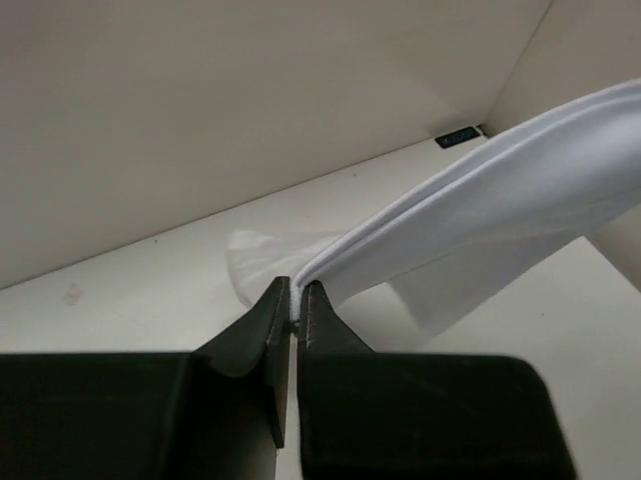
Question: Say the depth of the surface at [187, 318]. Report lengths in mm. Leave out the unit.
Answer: 584

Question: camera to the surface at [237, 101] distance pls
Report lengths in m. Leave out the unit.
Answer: 0.513

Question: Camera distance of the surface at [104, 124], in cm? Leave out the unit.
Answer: 45.2

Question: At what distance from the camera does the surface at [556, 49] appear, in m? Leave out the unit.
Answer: 0.648

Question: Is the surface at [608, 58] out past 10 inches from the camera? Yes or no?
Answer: Yes.

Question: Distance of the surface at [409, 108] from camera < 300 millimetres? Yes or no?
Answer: No.

